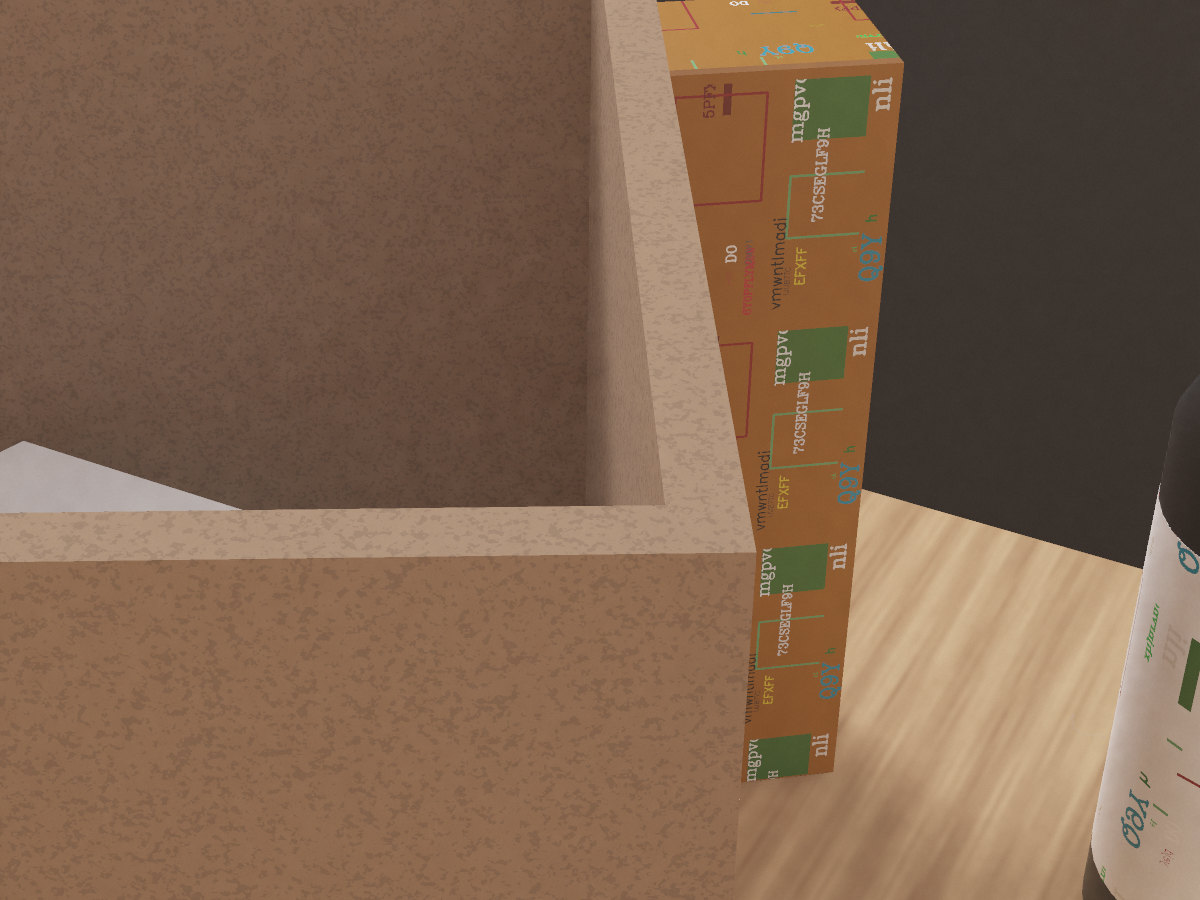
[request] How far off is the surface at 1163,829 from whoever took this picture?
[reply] 41.6 cm
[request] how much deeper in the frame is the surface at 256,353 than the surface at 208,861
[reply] 18.8 cm
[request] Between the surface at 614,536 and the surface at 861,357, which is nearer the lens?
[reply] the surface at 614,536
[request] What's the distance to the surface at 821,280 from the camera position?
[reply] 41.6 cm
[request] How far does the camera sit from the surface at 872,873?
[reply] 46.3 cm
